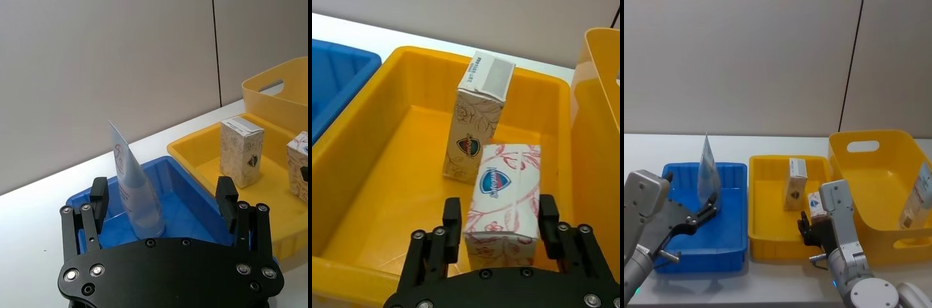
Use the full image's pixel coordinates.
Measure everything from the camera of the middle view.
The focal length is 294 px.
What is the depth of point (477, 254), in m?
0.15
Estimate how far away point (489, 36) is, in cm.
42.8
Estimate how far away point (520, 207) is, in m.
0.15
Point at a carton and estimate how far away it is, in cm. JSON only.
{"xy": [503, 201], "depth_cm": 14.9}
